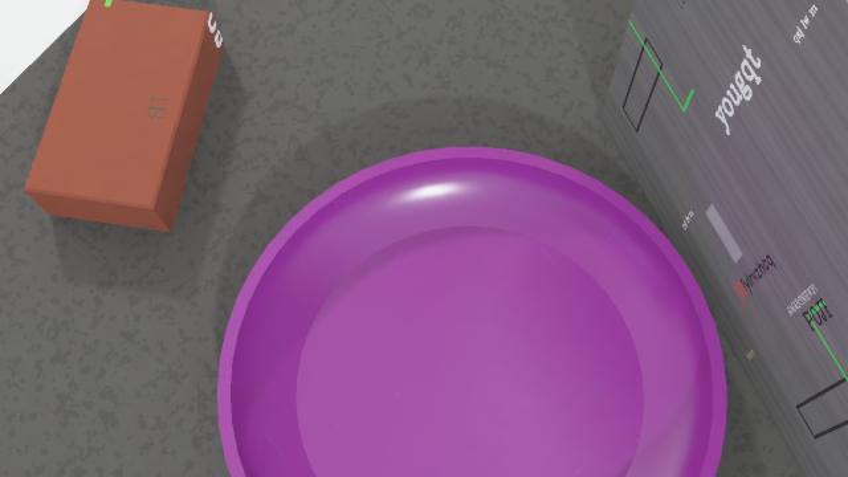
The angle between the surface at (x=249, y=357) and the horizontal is 52 deg.
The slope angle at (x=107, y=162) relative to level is 0 deg.
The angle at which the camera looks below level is 69 deg.
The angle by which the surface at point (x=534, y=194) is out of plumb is 47 deg.
